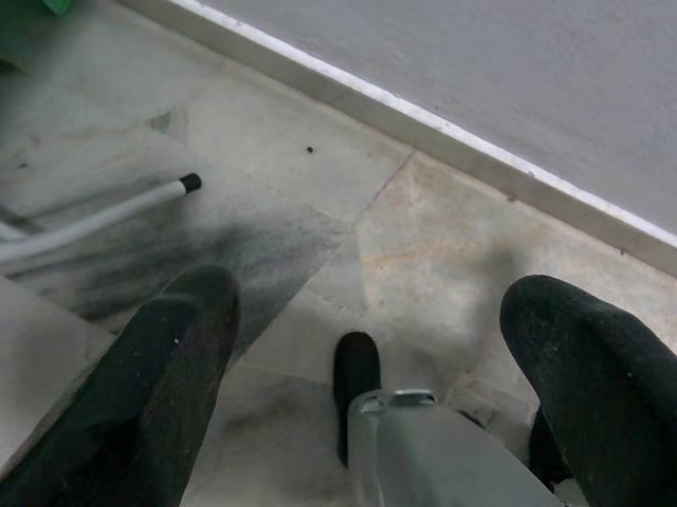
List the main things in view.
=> Gripper fingers, marble-like floor, wall, white tube, black shoe-like object
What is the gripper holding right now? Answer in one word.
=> Nothing
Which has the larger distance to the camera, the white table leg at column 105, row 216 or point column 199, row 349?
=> the white table leg at column 105, row 216
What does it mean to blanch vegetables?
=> Boil briefly, then cool in ice water
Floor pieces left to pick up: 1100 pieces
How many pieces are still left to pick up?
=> There are 1100 pieces left to pick up.
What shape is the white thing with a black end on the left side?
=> It is a long, thin tube with a slight curve.
